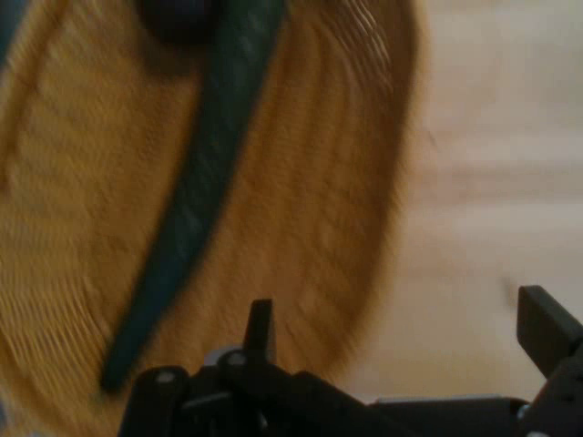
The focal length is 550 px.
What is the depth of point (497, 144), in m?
0.373
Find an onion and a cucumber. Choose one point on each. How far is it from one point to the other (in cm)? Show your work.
Onion: pixel (173, 15), depth ~ 36.7 cm
Cucumber: pixel (214, 173), depth ~ 35.4 cm
Gap across the image ~ 10.9 cm
Depth gap = 36.7 - 35.4 = 1.3 cm
Straight-line distance = sqrt(gap across the image**2 + depth gap**2) = sqrt(10.9**2 + 1.3**2) = 11.0 cm
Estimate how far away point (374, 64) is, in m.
0.376
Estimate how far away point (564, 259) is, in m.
0.349
